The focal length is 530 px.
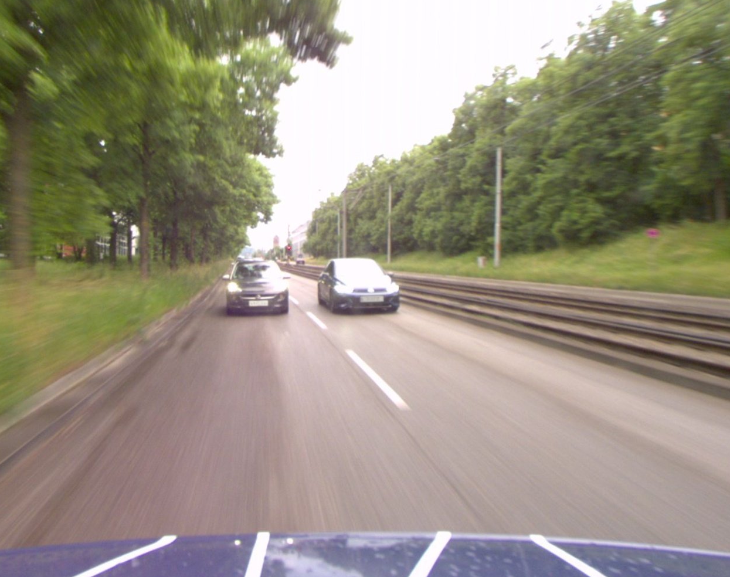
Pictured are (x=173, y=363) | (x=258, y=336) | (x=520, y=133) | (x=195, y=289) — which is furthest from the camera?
(x=520, y=133)

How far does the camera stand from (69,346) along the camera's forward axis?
6299 millimetres

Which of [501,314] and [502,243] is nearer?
[501,314]

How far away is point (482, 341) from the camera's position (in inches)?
415

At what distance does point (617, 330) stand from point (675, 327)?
121cm

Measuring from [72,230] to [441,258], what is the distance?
50869 millimetres

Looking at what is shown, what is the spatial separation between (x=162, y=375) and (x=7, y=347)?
8.99 feet

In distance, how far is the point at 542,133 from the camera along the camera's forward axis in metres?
43.9

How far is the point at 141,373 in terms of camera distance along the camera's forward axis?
7.49m

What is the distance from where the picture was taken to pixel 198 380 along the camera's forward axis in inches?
280

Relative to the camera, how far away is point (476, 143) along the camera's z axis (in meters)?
52.9

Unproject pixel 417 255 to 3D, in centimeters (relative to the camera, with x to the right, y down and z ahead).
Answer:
(560, -414, 6758)

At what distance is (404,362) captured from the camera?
8.54m

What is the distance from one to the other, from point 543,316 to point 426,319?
300cm

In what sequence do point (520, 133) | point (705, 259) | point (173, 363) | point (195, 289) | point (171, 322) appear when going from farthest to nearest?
point (520, 133)
point (705, 259)
point (195, 289)
point (171, 322)
point (173, 363)

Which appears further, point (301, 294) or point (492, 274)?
point (492, 274)

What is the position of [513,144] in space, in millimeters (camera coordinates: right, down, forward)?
(12742, -13157, 51418)

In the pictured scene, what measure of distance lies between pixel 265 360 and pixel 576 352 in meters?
4.70

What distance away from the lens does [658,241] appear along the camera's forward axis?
111ft

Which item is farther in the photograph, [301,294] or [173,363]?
[301,294]

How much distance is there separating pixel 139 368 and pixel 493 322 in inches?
341

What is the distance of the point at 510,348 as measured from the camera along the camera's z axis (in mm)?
9747

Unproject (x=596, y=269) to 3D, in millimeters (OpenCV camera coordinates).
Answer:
(12577, -1146, 33358)
